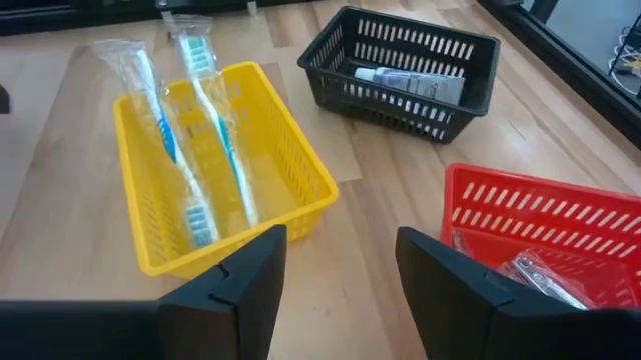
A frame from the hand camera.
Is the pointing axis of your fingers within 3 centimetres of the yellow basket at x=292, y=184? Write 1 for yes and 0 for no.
0
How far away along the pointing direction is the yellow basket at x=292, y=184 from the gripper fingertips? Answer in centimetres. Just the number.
14.1
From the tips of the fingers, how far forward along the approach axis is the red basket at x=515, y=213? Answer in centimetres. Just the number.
10.1
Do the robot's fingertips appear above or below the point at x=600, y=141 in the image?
below
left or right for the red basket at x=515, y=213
right
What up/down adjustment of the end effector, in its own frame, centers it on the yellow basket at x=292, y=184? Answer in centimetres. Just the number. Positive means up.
-3.5
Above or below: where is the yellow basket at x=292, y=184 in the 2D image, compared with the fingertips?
above
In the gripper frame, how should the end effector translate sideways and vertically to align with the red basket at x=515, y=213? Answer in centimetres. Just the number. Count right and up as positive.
12.2, -4.1
